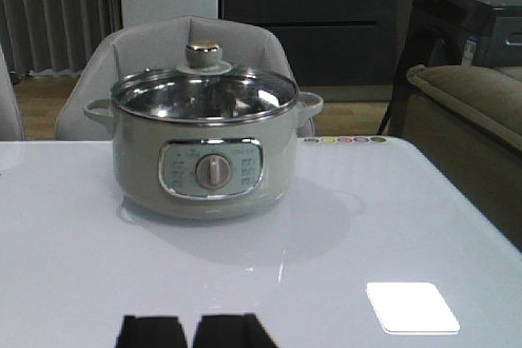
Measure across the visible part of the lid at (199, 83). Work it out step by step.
Actual size ≈ 23.2 cm
Opposite edges: (117, 83), (294, 83)
Apparent size = 294 − 117 = 177 px
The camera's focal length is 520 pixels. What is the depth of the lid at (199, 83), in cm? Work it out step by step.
Distance = focal length × actual size ÷ apparent size = 520 × 23.2 ÷ 177 = 68.2 cm
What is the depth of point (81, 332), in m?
0.483
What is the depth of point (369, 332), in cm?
47.6
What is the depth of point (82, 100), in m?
0.956
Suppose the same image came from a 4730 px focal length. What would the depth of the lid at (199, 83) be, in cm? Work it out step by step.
Distance = focal length × actual size ÷ apparent size = 4730 × 23.2 ÷ 177 = 620.0 cm
